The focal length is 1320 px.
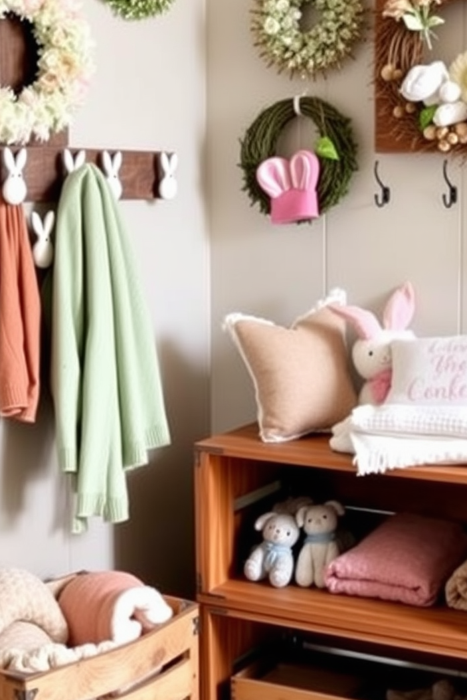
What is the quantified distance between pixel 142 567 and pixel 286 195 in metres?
0.96

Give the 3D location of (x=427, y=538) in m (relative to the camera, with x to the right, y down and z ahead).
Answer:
(0.43, 0.42, 2.90)

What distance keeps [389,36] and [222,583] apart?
4.26 feet

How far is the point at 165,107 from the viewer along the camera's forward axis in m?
3.20

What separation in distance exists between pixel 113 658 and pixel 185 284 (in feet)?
3.62

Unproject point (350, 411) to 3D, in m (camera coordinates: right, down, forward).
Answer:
(0.27, 0.14, 2.99)

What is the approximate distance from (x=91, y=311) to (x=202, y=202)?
733mm

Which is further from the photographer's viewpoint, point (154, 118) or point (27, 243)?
point (154, 118)

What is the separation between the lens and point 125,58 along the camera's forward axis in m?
3.05

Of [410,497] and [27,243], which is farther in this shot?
[410,497]

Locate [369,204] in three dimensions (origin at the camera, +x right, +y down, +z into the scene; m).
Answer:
(0.32, -0.35, 3.15)

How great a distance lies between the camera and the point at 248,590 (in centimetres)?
295

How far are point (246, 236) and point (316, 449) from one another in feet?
2.32

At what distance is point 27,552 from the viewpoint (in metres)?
2.82

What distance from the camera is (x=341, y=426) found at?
2825mm

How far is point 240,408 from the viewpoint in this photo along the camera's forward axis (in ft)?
11.1

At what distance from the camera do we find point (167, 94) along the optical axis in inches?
126

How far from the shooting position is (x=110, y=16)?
2989mm

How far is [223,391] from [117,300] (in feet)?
2.23

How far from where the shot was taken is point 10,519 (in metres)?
2.77

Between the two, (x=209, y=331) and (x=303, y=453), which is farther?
(x=209, y=331)
